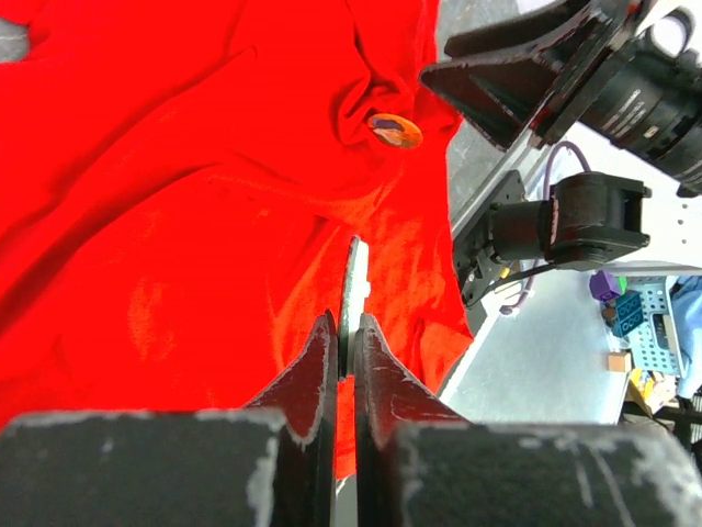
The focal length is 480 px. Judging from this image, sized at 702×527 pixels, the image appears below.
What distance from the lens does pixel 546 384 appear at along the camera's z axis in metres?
0.638

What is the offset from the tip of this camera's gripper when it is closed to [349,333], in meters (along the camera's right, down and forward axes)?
(0.001, -0.001, -0.024)

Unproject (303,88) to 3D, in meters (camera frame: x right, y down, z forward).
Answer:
(-0.033, -0.122, 0.331)

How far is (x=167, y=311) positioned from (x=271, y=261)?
0.071 meters

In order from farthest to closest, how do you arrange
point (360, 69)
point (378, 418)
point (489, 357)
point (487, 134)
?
point (489, 357) → point (360, 69) → point (487, 134) → point (378, 418)

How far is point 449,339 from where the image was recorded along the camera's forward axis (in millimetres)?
437

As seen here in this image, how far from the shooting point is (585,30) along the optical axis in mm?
247

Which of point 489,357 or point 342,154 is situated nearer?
point 342,154

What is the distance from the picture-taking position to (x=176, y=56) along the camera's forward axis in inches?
10.50

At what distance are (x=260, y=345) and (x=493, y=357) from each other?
0.329 m

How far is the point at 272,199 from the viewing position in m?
0.300

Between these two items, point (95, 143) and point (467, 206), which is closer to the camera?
point (95, 143)

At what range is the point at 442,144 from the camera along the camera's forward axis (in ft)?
1.489

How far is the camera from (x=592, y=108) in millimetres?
282

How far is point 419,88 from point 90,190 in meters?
0.296

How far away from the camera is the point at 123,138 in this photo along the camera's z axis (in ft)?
0.784

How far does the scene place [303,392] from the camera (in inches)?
3.41

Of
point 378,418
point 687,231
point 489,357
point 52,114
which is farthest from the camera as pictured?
point 489,357

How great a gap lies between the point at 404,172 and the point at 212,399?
245 millimetres

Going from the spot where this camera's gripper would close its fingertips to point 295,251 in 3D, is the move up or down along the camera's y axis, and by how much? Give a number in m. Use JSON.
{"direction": "up", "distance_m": 0.027}

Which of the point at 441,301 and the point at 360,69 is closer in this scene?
the point at 360,69

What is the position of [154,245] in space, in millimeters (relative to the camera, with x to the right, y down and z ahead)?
(-102, -9, 246)

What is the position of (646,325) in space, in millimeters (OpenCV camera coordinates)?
(538, 113, 852)

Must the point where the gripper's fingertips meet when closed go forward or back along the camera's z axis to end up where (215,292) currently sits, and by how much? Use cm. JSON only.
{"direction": "forward", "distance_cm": 12.5}

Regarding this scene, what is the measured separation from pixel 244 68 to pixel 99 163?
0.356 feet

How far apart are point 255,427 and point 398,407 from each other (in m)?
0.049

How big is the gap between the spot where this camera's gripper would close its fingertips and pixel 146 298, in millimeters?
145
